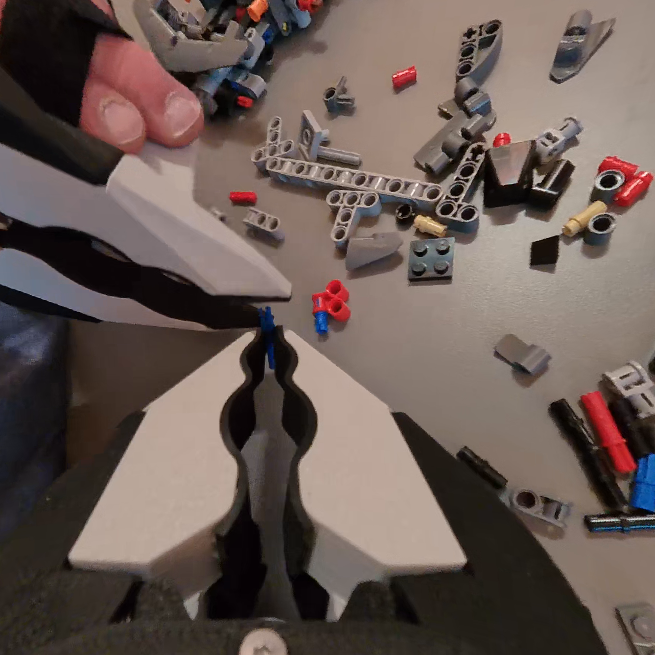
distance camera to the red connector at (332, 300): 6.8 inches
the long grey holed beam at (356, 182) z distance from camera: 7.5 inches
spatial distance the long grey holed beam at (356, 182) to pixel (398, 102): 1.7 inches
